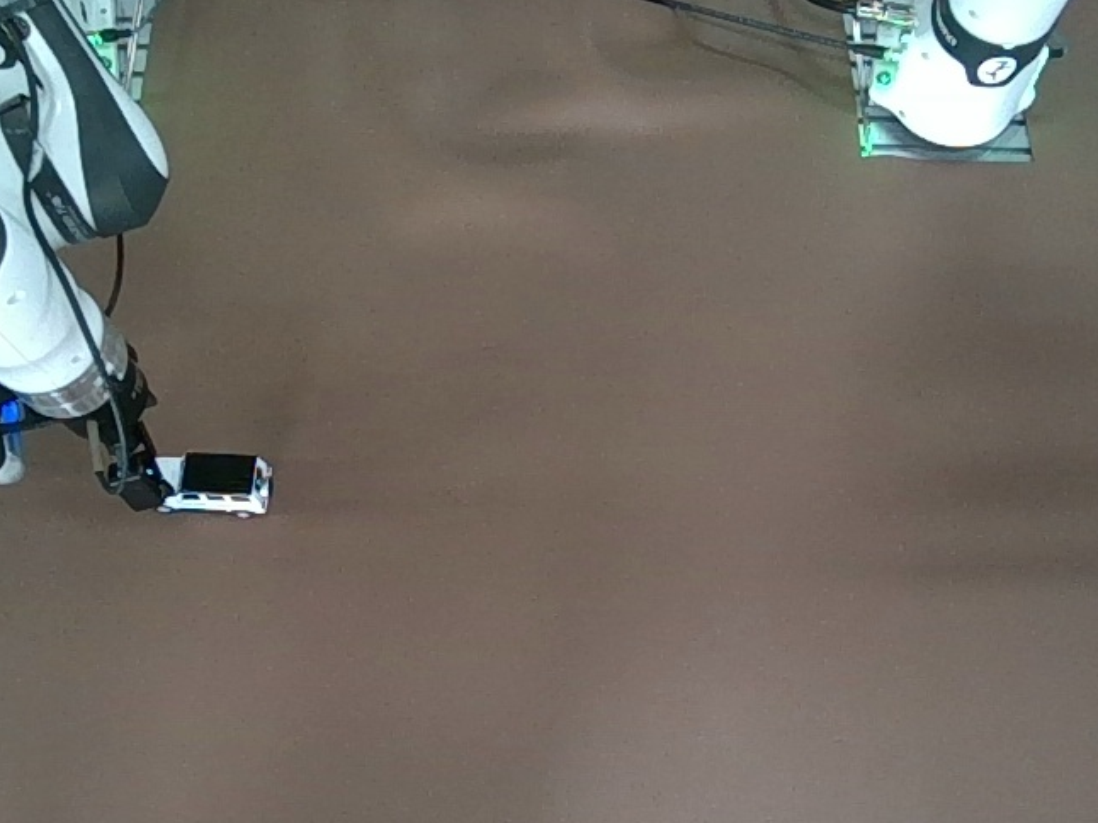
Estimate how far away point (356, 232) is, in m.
1.212
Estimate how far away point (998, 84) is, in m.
1.161
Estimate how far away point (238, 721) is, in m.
1.042
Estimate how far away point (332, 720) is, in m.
1.043
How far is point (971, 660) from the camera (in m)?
1.063
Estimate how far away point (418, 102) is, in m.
1.249
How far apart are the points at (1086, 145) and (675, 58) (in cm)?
47.3
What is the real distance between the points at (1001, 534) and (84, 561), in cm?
91.1
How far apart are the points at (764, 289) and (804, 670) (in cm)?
41.2
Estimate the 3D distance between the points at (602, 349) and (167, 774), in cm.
60.7
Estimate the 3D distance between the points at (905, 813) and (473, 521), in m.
0.486
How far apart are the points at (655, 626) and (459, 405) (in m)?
0.302
